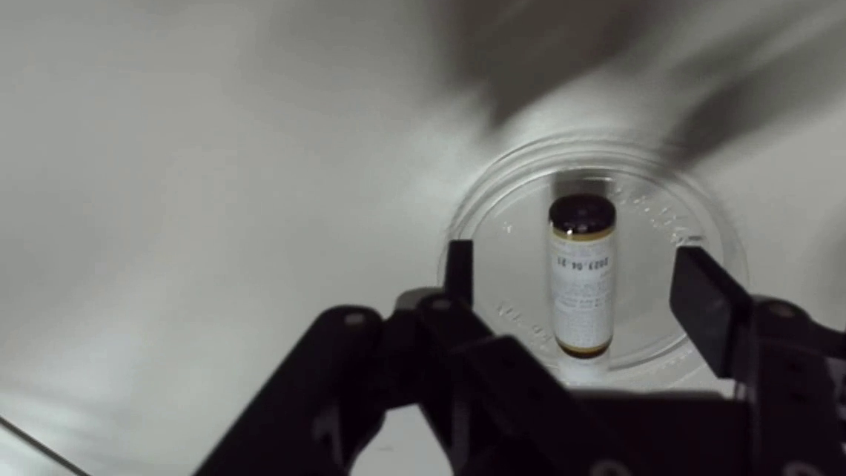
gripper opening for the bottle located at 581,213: 2.6 centimeters.
